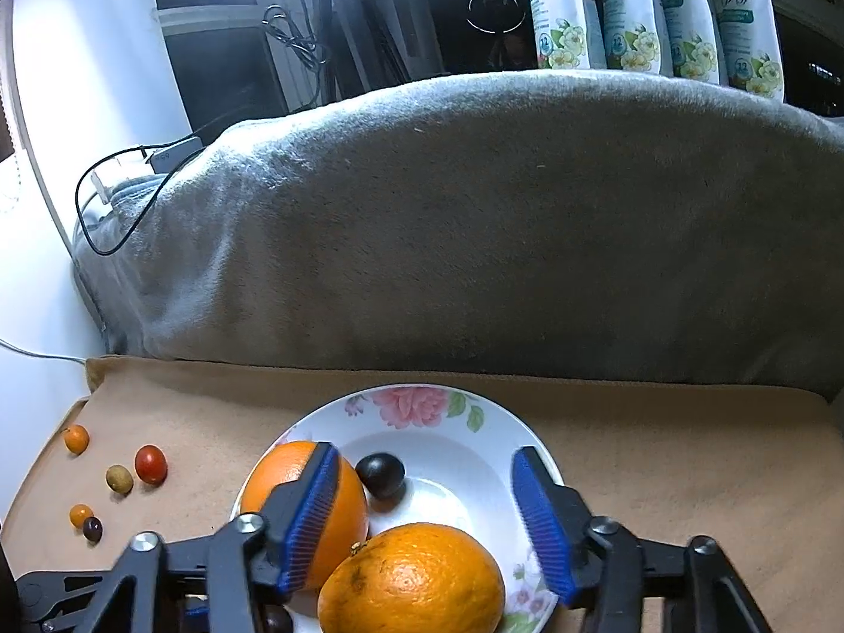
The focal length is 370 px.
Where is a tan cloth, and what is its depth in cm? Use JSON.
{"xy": [663, 465], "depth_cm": 16.5}
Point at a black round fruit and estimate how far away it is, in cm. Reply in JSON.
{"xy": [381, 473], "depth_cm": 18.5}
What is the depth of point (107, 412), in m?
0.34
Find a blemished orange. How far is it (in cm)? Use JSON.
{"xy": [414, 603], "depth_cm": 9.6}
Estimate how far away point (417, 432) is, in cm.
21.3
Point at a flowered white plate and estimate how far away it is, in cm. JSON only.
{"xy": [454, 441], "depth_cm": 20.3}
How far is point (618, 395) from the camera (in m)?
0.20
